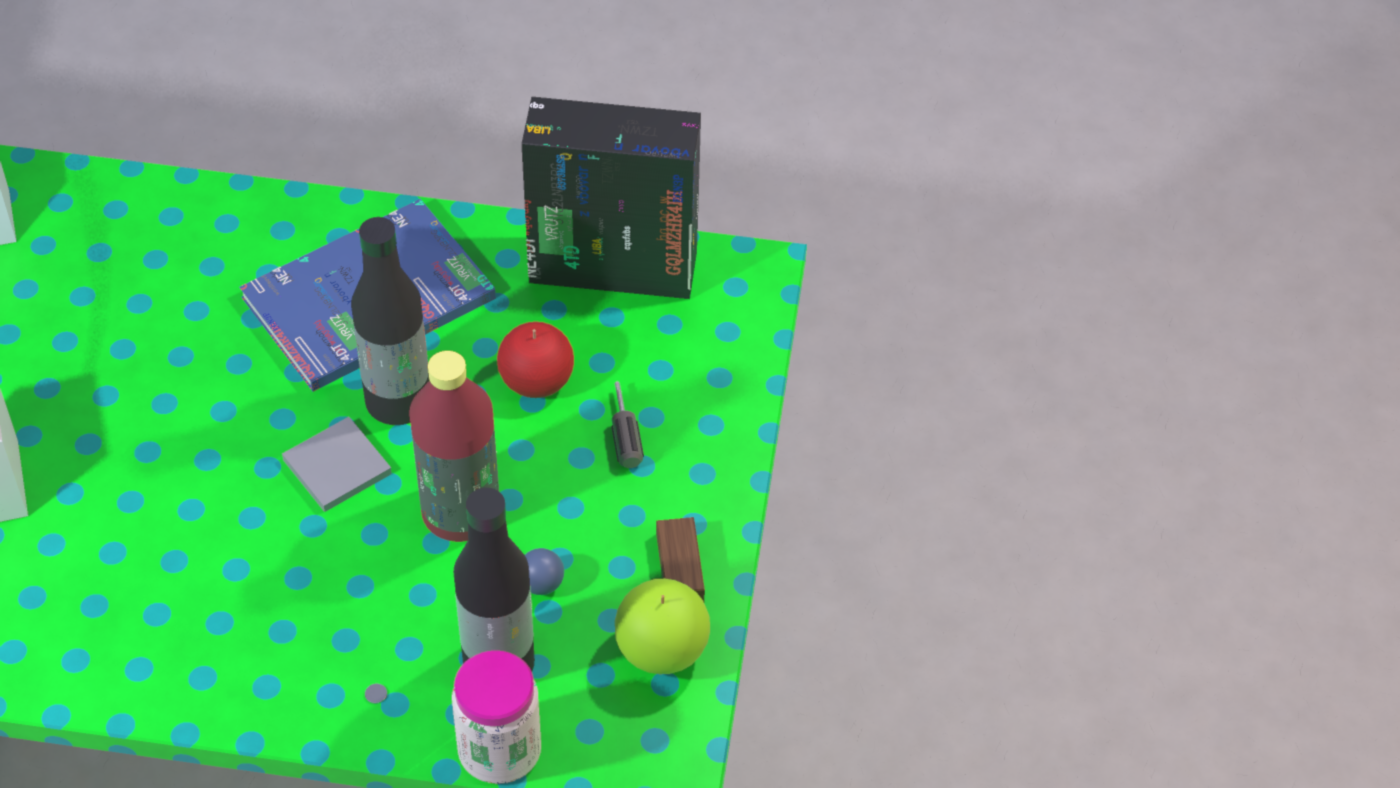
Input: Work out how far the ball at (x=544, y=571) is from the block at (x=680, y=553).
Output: approx. 12 centimeters
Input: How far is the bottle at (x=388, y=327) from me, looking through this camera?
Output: approx. 212 centimeters
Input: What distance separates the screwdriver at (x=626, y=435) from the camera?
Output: approx. 220 centimeters
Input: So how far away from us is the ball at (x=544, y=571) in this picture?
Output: approx. 210 centimeters
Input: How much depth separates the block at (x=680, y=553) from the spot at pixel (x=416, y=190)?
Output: approx. 123 centimeters
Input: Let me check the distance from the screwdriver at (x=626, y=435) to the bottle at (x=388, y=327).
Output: approx. 23 centimeters
